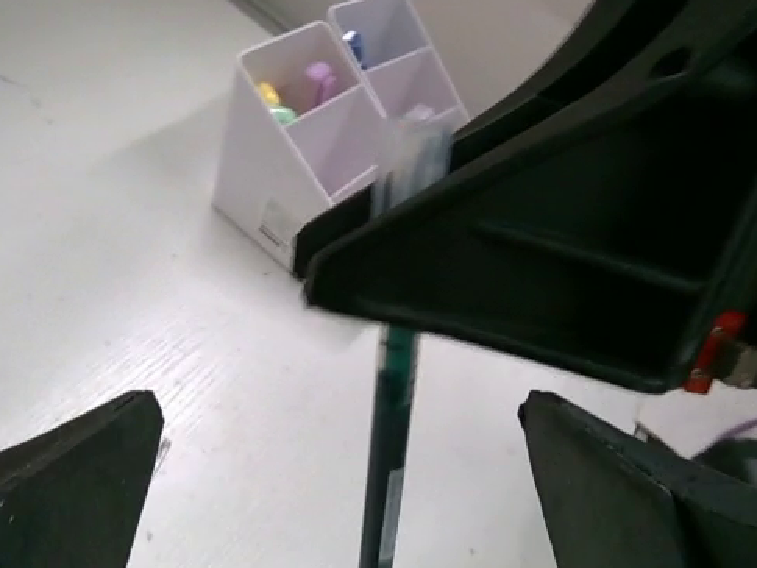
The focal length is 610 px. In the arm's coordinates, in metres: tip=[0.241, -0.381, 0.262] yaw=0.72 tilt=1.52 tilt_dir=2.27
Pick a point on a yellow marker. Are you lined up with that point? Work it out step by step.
Yellow marker: pixel (269, 92)
Spot straight below the gripper: (341, 403)
Gap right in the picture ≈ -0.017 m
Gap up in the picture ≈ 0.309 m
Picture right, in the arm's axes = (cos(yaw), sin(yaw)) = (cos(0.72), sin(0.72)) = (0.752, 0.659)
Picture up, in the arm's axes = (-sin(yaw), cos(yaw)) = (-0.659, 0.752)
Move = gap right × picture right + gap up × picture up = -0.017 × (0.752, 0.659) + 0.309 × (-0.659, 0.752) = (-0.216, 0.221) m
New position = tip + move = (0.241, -0.381) + (-0.216, 0.221) = (0.025, -0.160) m
Length of the move = √((-0.216)² + 0.221²) = 0.309 m
Lined up (within 0.02 m)? 0.309 ≥ 0.02, so no
